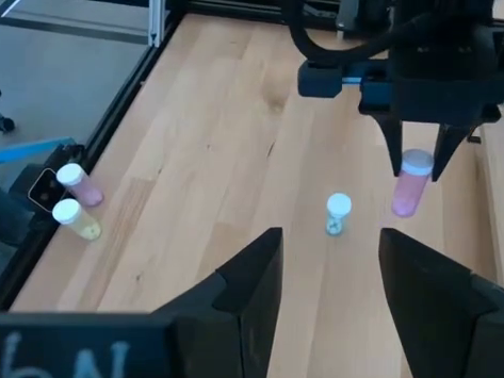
<question>Tell me the sideways offset of the pink bottle relative to the end effector.</question>
<answer>Right 84 millimeters</answer>
<question>The yellowish, left of the hand or right of it?</question>
<answer>Left</answer>
<question>What is the forward (approach-axis) distance from the jaw tips to the yellowish?</question>
<answer>234 millimeters</answer>
<question>how far ahead along the gripper direction is the pink bottle</question>
<answer>173 millimeters</answer>
